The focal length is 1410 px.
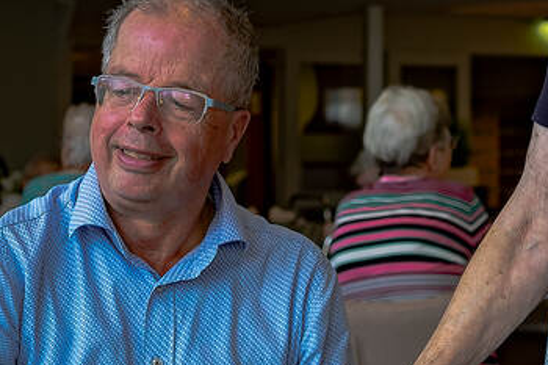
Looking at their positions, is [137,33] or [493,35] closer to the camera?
[137,33]

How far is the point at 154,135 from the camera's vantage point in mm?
1976

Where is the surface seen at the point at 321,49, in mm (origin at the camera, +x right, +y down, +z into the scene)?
(471, -1312, 13876)

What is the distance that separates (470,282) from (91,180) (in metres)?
0.60

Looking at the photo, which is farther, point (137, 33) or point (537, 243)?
point (137, 33)

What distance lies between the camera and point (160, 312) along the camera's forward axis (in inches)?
77.2

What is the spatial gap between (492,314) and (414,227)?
2.31 m

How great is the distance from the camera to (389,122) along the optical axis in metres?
4.40

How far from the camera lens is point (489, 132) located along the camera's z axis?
14.8 meters

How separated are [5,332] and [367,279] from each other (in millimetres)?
2214

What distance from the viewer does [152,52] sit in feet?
6.58

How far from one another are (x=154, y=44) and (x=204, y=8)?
10 cm

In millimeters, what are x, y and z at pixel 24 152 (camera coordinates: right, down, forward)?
(-1732, -208, 9855)

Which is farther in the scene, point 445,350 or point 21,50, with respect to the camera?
point 21,50

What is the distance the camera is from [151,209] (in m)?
1.98

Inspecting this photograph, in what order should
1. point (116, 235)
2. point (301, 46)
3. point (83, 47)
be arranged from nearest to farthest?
point (116, 235) < point (301, 46) < point (83, 47)

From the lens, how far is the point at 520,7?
12.7 m

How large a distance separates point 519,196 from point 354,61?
12.4 meters

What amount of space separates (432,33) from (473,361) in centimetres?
1233

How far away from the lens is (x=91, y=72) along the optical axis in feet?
57.3

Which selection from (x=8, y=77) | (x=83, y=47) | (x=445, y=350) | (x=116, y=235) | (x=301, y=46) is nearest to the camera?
(x=445, y=350)

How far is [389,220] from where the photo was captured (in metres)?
4.01

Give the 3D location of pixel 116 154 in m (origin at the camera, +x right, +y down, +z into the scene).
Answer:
(-0.22, -0.04, 1.98)
